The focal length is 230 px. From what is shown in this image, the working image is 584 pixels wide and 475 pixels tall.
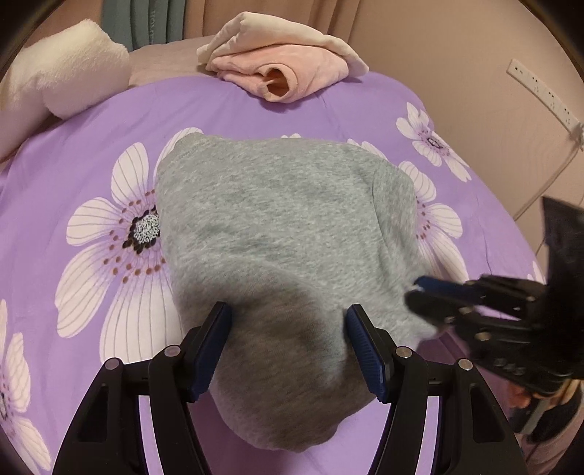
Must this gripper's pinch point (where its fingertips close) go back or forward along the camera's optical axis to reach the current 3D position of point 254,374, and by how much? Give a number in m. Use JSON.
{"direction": "back", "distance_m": 0.030}

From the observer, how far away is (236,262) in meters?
0.120

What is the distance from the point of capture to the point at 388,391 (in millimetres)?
61

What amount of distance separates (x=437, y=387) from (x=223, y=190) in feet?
0.508

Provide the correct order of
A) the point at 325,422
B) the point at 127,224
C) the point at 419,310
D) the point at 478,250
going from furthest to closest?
the point at 478,250
the point at 127,224
the point at 419,310
the point at 325,422

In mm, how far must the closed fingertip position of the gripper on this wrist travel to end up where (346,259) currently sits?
53

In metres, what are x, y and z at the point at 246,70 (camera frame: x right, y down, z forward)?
(-0.065, -0.264, 0.248)

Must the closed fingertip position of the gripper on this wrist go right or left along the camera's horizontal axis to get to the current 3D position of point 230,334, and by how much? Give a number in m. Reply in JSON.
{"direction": "left", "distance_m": 0.031}

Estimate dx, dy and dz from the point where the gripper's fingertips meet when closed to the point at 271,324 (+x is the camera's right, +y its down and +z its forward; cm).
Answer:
(-1.0, 0.3, -2.0)

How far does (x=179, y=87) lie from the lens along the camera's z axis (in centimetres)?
24.4

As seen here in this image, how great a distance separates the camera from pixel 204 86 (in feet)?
0.845

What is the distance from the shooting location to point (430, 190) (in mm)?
298

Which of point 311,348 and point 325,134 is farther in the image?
point 325,134

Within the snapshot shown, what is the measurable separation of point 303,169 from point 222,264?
0.094 meters

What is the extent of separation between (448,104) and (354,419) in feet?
3.641

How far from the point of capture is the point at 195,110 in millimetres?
243

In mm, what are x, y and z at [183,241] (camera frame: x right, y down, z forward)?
(-66, -6, 127)

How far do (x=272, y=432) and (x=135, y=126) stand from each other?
0.348m

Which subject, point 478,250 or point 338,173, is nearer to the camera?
point 338,173

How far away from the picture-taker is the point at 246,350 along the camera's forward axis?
0.345ft

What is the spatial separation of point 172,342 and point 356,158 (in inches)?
8.43

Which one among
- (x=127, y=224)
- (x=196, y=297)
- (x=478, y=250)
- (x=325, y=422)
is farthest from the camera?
(x=478, y=250)

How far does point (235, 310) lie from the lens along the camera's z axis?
0.371ft

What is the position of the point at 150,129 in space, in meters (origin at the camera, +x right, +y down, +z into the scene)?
(-0.183, -0.158, 0.220)

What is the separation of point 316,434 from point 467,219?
36.7cm

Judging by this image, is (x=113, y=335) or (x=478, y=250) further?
(x=478, y=250)

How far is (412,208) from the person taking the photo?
0.584 ft
